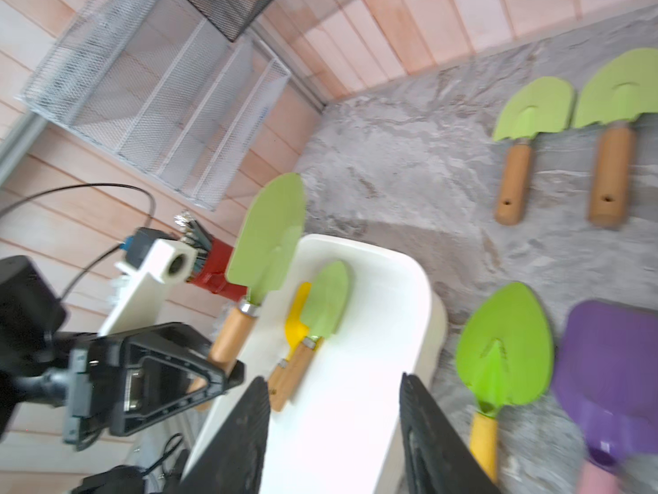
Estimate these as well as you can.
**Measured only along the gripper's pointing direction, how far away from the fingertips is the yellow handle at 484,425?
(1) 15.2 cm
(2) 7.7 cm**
(2) 7.7 cm

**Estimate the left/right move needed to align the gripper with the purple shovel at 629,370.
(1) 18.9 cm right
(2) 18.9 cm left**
(1) 18.9 cm right

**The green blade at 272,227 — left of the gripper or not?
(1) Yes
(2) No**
(1) Yes

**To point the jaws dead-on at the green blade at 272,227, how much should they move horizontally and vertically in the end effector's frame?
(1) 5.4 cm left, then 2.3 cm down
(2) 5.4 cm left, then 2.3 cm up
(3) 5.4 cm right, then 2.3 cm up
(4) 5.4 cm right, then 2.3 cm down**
(1) 5.4 cm left, then 2.3 cm down

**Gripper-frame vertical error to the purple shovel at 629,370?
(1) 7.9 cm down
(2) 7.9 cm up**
(1) 7.9 cm down

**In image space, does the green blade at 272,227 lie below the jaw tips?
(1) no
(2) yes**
(1) no

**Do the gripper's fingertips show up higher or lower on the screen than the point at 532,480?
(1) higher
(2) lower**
(1) higher

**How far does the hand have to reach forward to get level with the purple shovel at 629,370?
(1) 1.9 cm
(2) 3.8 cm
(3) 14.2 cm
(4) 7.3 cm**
(4) 7.3 cm

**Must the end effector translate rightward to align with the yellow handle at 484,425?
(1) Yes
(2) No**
(1) Yes

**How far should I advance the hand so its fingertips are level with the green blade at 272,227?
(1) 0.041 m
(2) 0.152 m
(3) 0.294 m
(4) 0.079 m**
(2) 0.152 m

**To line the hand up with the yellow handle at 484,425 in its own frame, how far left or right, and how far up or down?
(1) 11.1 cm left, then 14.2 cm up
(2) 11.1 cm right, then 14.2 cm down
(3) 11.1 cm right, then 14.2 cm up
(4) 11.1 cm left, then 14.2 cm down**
(2) 11.1 cm right, then 14.2 cm down

